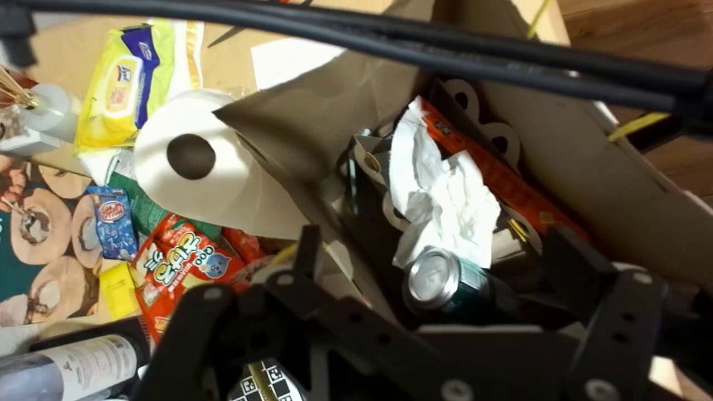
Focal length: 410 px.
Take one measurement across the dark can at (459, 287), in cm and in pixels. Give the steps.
Real span ≈ 10.9 cm
Edges: (405, 276), (517, 299)
Span in the image = √((517 - 405)² + (299 - 276)²) = 114 px
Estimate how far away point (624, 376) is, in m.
0.072
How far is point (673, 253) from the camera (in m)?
0.262
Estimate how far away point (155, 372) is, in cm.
8.2
